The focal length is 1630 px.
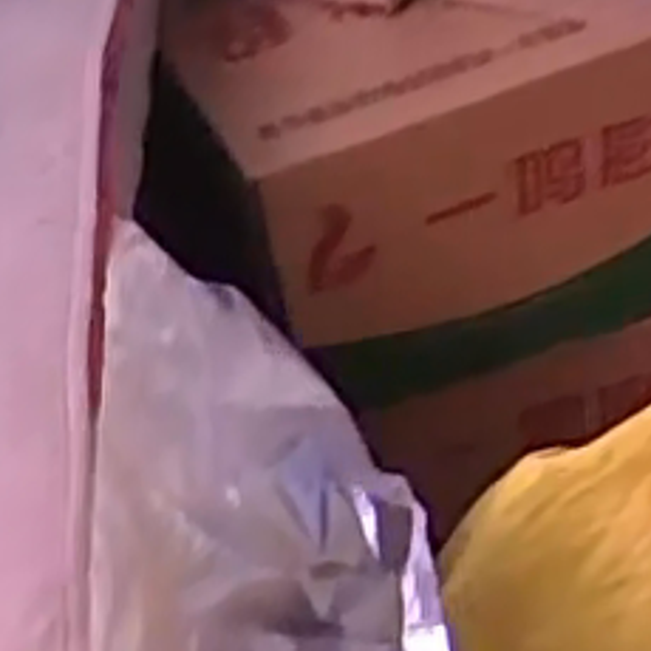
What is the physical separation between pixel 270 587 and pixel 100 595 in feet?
0.19

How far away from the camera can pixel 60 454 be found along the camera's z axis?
52.5 cm

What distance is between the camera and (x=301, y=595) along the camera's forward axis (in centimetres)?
54.3

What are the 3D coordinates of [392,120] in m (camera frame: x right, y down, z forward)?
(0.031, -0.097, 0.770)

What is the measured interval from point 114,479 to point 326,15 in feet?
1.20

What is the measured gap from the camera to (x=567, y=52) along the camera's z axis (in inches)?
31.11

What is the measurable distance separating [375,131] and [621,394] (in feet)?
0.83

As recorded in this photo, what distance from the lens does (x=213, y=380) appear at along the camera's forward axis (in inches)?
23.92

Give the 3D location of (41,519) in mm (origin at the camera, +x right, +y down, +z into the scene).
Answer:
(-87, 60, 500)

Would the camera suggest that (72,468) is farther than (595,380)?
No

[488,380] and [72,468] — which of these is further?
[488,380]

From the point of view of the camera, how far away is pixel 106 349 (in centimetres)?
59.3

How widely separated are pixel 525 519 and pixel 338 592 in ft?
0.39

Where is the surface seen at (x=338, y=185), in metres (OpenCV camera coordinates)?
(0.006, -0.066, 0.769)

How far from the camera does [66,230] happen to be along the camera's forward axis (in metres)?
0.60

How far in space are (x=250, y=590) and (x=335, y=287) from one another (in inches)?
11.10

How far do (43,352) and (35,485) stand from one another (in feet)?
0.21

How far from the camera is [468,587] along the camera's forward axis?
65.6 centimetres

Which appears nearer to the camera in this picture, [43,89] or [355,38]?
[43,89]

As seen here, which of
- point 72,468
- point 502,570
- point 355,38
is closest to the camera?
point 72,468

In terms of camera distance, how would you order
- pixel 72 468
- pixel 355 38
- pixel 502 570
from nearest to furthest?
pixel 72 468 → pixel 502 570 → pixel 355 38

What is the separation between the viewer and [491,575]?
652mm

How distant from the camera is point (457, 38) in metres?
0.81
